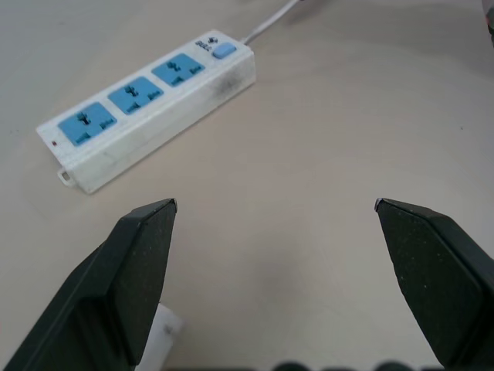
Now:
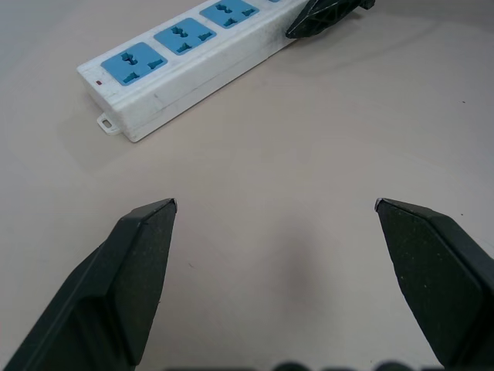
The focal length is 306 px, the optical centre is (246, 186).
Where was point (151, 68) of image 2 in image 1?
[102, 128]
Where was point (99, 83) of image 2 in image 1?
[54, 143]
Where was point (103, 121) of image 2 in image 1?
[62, 174]
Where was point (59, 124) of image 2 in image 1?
[21, 176]
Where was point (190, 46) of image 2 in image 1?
[139, 106]
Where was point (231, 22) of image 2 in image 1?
[178, 80]
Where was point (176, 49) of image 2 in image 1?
[126, 109]
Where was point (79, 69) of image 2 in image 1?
[37, 129]
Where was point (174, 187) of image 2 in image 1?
hidden
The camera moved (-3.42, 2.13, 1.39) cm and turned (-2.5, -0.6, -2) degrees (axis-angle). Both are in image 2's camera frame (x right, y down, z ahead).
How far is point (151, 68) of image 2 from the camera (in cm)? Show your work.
Match in image 1: (102, 128)
Lens distortion: small
Without the rotation = (102, 128) rotated by (2.5, 0.6, 2) degrees = (107, 109)
Disparity in x = 107 - 151 = -44 px
Pixels from centre = 107 - 246 = -139 px
Depth = (focal length × move right - pixels from centre × move ahead) / disparity = (306 × (-3.42) - (-139) × 1.39) / (-44) = (-1046.52 - (-193.21)) / (-44) = -853.31 / (-44) = 19.4 cm
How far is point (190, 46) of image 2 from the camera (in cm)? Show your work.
Match in image 1: (139, 106)
Lens distortion: small
Without the rotation = (139, 106) rotated by (2.5, 0.6, 2) degrees = (144, 88)
Disparity in x = 144 - 190 = -46 px
Pixels from centre = 144 - 246 = -102 px
Depth = (focal length × move right - pixels from centre × move ahead) / disparity = (306 × (-3.42) - (-102) × 1.39) / (-46) = (-1046.52 - (-141.78)) / (-46) = -904.74 / (-46) = 19.7 cm
